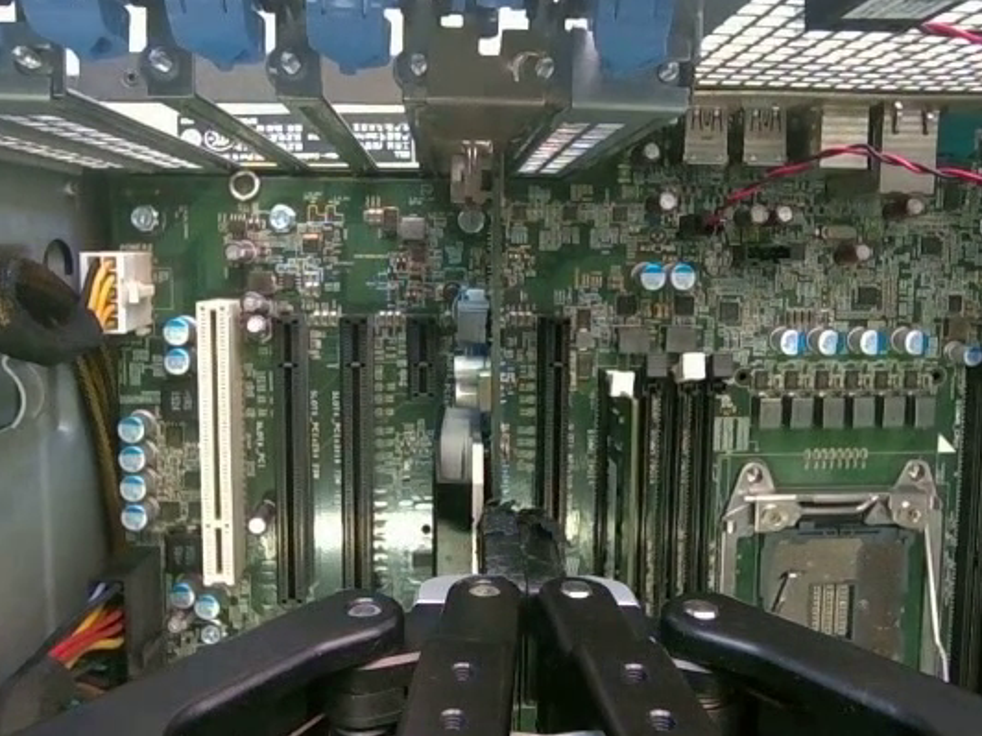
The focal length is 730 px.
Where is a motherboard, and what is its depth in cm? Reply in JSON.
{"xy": [724, 390], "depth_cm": 22.6}
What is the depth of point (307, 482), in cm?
23.0
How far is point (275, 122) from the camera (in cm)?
15.0
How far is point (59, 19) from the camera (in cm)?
10.2
